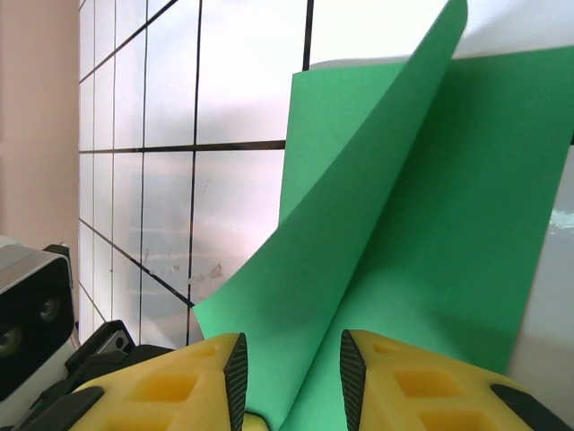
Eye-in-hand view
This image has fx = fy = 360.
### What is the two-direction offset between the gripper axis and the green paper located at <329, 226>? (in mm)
Move 10 millimeters right and 26 millimeters up.

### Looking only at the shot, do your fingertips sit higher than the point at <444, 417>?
Yes.

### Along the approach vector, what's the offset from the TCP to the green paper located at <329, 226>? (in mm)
Approx. 21 millimeters.

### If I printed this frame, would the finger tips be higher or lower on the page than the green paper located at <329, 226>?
The finger tips are lower in the frame.

